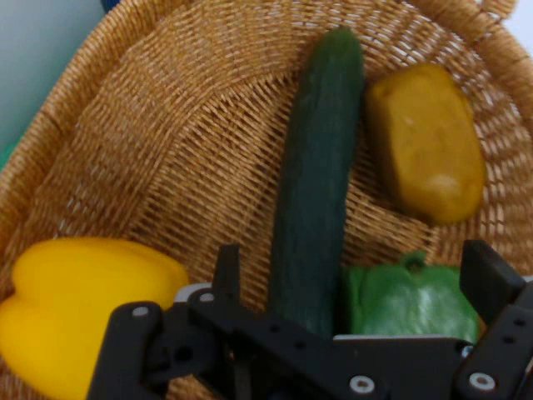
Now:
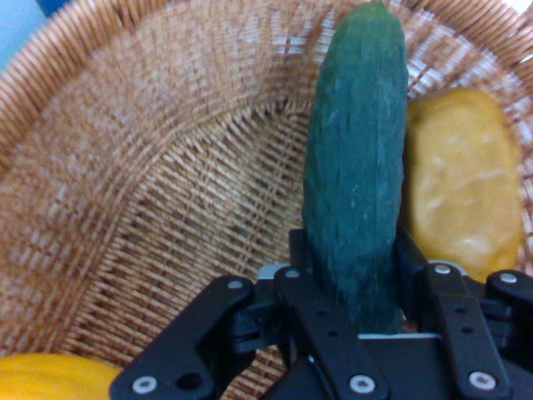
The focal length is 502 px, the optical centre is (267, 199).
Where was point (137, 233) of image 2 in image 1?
[179, 163]
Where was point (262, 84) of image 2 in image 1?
[282, 57]
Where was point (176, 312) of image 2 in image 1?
[206, 226]
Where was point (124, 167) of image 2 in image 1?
[172, 113]
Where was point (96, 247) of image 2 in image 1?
[147, 170]
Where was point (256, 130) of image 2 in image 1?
[275, 92]
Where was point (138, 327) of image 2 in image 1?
[176, 235]
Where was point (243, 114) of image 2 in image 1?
[266, 79]
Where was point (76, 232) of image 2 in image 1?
[133, 158]
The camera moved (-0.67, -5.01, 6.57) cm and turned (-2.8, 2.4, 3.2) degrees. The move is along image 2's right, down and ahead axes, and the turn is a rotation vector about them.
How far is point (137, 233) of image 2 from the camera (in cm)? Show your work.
Match in image 1: (179, 163)
Lens distortion: small
With the camera's turn undone = (179, 163) rotated by (2.8, -2.4, -3.2) degrees = (154, 143)
Disparity in y = 143 − 233 = -90 px
Pixels from centre = 143 − 199 = -56 px
Depth = (focal length × move down − pixels from centre × move ahead) ÷ disparity = (502 × (-5.01) − (-56) × 6.57) ÷ (-90) = (-2515.02 − (-367.92)) ÷ (-90) = -2147.1 ÷ (-90) = 23.9 cm
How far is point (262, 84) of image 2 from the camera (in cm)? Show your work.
Match in image 1: (282, 57)
Lens distortion: small
With the camera's turn undone = (282, 57) rotated by (2.8, -2.4, -3.2) degrees = (252, 30)
Disparity in y = 30 − 84 = -54 px
Pixels from centre = 30 − 199 = -169 px
Depth = (focal length × move down − pixels from centre × move ahead) ÷ disparity = (502 × (-5.01) − (-169) × 6.57) ÷ (-54) = (-2515.02 − (-1110.33)) ÷ (-54) = -1404.69 ÷ (-54) = 26.0 cm
